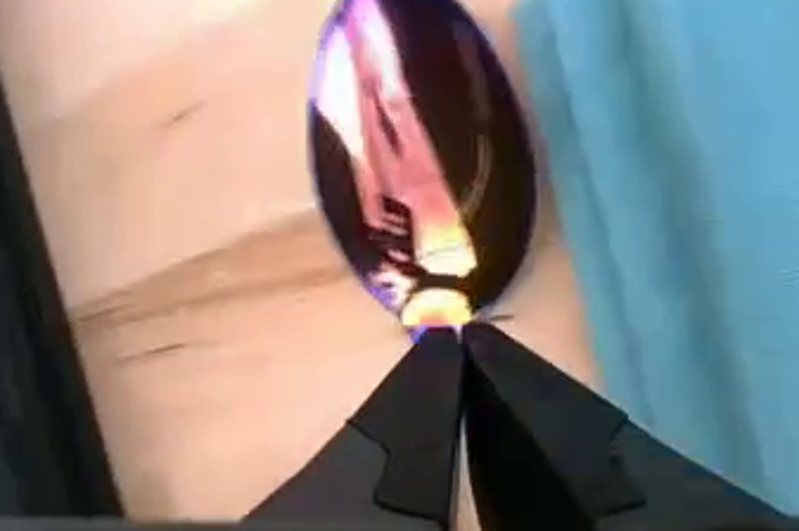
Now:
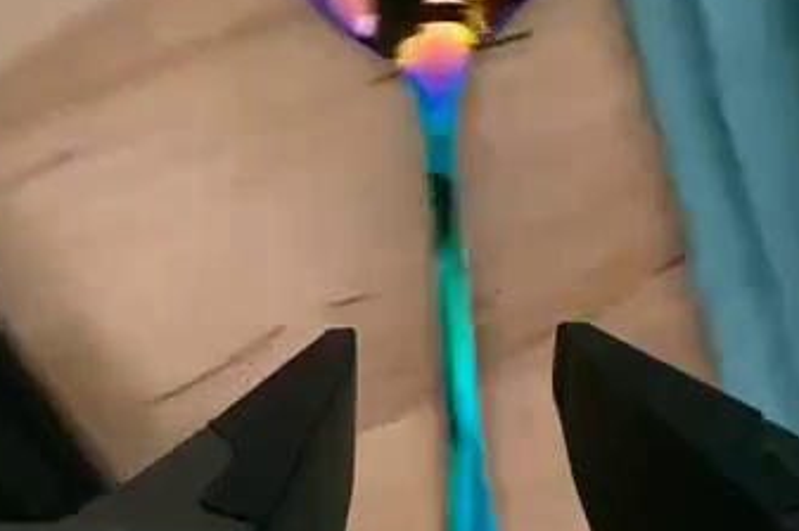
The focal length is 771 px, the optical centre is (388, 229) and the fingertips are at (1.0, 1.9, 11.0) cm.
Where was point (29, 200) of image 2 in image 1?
[147, 374]
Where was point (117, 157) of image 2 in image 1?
[213, 353]
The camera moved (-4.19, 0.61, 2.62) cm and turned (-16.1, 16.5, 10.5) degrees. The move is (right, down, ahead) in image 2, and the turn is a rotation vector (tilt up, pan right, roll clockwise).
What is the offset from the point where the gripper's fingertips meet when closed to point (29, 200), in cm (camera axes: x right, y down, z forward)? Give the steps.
In image 1: (147, 374)
Lens distortion: small
Without the rotation = (147, 374) rotated by (16.1, -16.5, -10.5) degrees = (-104, 229)
Disparity in x = -104 - 29 = -133 px
Pixels from centre = -104 - 388 = -492 px
Depth = (focal length * move right - pixels from centre * move ahead) / disparity = (771 * (-4.19) - (-492) * 2.62) / (-133) = (-3230.49 - (-1289.04)) / (-133) = -1941.45 / (-133) = 14.6 cm
Right of the camera = (x - centre x) * depth / focal length = (29 - 388) * 14.6 / 771 = -6.8 cm
Down from the camera = (y - centre y) * depth / focal length = (200 - 229) * 14.6 / 771 = -0.5 cm
From the fingertips = (right, down, depth) - fingertips = (-6.8, -0.5, 14.6) - (1.0, 1.9, 11.0) = (-7.8, -2.4, 3.6) cm
Would closing now pinch that exact spot? no
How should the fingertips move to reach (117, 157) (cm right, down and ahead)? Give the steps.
In image 1: (213, 353)
Lens distortion: small
Without the rotation = (213, 353) rotated by (16.1, -16.5, -10.5) degrees = (-32, 191)
Disparity in x = -32 - 117 = -149 px
Pixels from centre = -32 - 388 = -420 px
Depth = (focal length * move right - pixels from centre * move ahead) / disparity = (771 * (-4.19) - (-420) * 2.62) / (-149) = (-3230.49 - (-1100.4)) / (-149) = -2130.09 / (-149) = 14.3 cm
Right of the camera = (x - centre x) * depth / focal length = (117 - 388) * 14.3 / 771 = -5.0 cm
Down from the camera = (y - centre y) * depth / focal length = (157 - 229) * 14.3 / 771 = -1.3 cm
From the fingertips = (right, down, depth) - fingertips = (-5.0, -1.3, 14.3) - (1.0, 1.9, 11.0) = (-6.0, -3.2, 3.3) cm
Would closing now pinch that exact spot? no
